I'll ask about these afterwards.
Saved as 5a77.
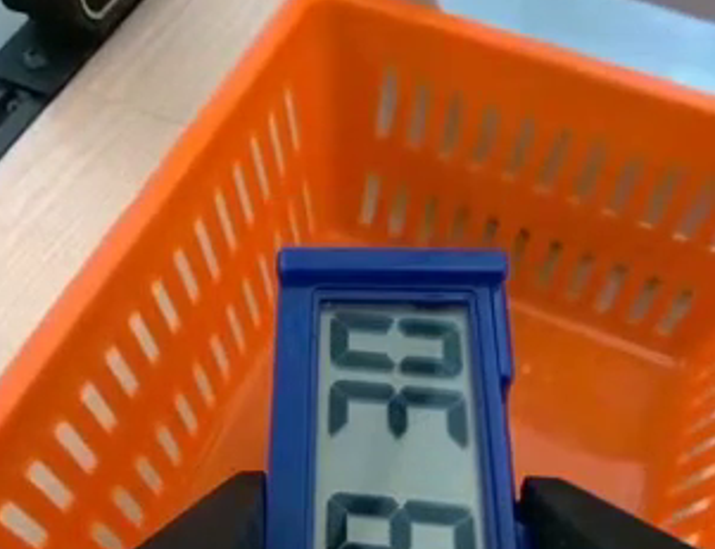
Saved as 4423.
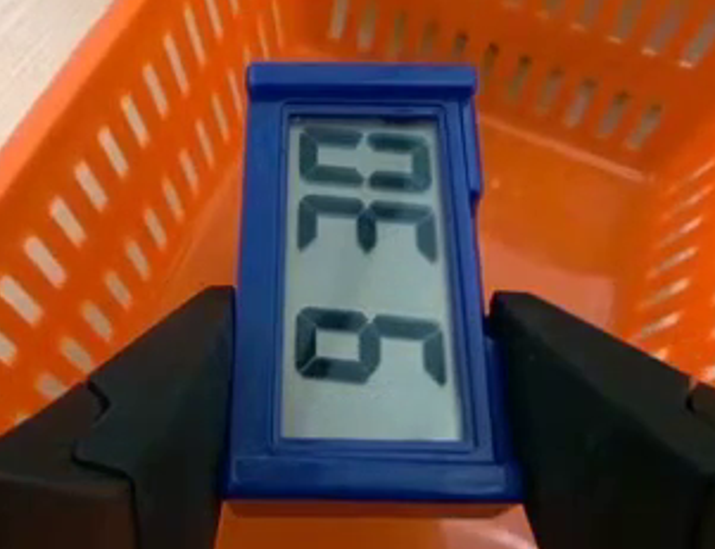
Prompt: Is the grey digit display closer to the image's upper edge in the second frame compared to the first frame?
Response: yes

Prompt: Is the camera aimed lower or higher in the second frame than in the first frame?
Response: lower

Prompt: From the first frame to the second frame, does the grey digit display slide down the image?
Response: no

